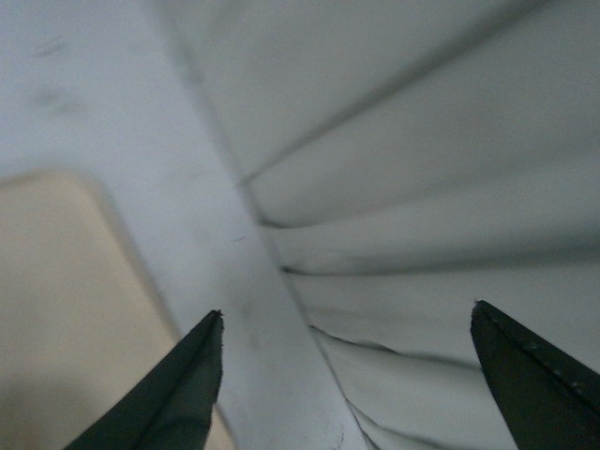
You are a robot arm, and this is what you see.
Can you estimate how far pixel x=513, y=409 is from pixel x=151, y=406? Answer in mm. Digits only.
77
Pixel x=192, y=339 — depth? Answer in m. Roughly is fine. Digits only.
0.09
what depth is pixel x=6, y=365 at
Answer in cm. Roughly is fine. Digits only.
25
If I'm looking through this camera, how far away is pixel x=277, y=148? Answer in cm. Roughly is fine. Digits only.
28
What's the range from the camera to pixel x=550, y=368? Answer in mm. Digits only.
72
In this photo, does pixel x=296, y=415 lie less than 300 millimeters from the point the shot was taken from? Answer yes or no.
No.
